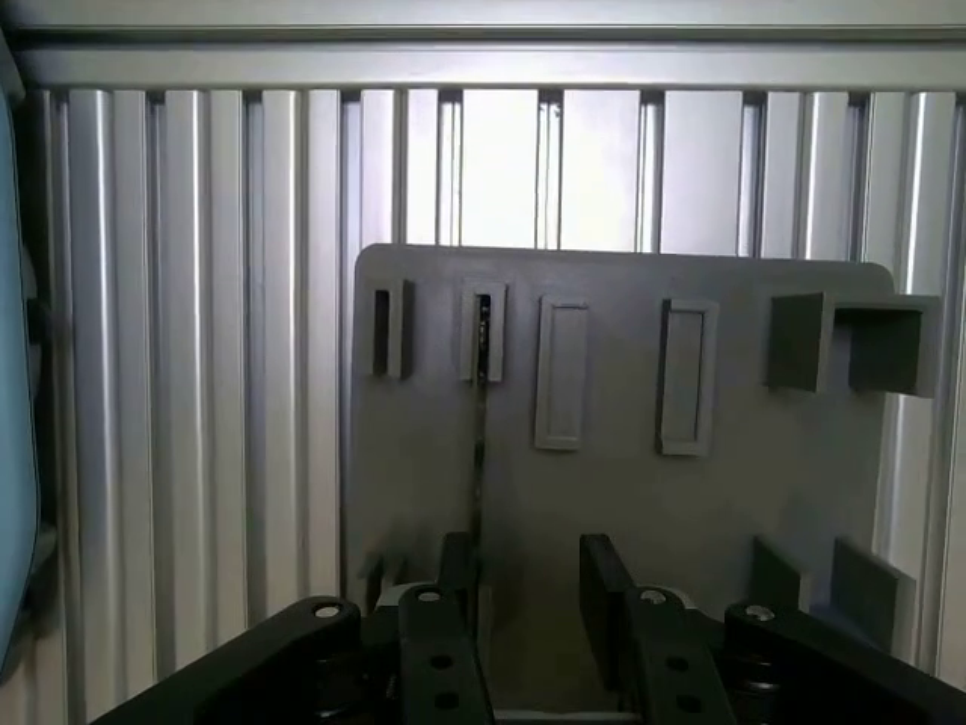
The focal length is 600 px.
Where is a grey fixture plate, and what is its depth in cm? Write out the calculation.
Location: (639, 429)
Endpoints: (350, 473), (876, 491)
Size in the image = sqrt((876 - 350)**2 + (491 - 473)**2) = 526 px
Real size ~ 20.8 cm
Distance = focal length * real size / size in the image = 600 * 20.8 / 526 = 23.7 cm
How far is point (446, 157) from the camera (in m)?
0.235
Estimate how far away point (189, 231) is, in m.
0.240
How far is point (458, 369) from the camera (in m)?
0.233
